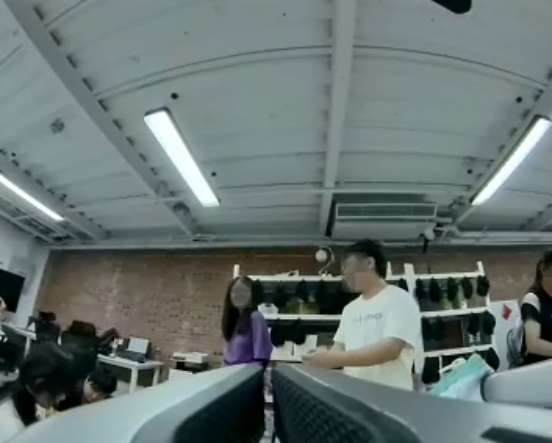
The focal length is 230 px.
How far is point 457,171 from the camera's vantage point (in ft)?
7.848

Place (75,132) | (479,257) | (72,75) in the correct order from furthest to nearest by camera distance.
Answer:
1. (479,257)
2. (75,132)
3. (72,75)

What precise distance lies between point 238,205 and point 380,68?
227.8 cm

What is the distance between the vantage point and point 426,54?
1.395 metres

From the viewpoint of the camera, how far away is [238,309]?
147.8 cm

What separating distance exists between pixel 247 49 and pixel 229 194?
1685 millimetres

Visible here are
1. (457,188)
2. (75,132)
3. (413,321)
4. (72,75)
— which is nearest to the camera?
(413,321)

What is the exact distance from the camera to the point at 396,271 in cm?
302.2

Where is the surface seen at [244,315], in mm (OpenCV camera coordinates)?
(-199, 598, 1424)

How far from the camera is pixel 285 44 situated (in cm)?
145.8

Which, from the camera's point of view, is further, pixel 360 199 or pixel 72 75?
pixel 360 199

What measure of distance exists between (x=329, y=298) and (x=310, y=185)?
1297 millimetres

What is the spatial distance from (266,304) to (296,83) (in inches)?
85.78

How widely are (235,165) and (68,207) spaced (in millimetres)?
3016

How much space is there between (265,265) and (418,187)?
2.252 metres

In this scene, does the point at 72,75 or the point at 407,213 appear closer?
the point at 72,75

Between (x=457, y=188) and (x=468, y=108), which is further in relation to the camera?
(x=457, y=188)

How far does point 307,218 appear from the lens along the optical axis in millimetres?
3422

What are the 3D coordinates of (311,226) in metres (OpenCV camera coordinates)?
(0.536, 0.066, 3.512)

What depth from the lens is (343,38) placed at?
126.1 centimetres

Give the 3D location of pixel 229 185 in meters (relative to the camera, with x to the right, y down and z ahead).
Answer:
(-0.562, -0.439, 2.823)

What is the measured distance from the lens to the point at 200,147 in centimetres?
229.3

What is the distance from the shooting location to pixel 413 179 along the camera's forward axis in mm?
2588
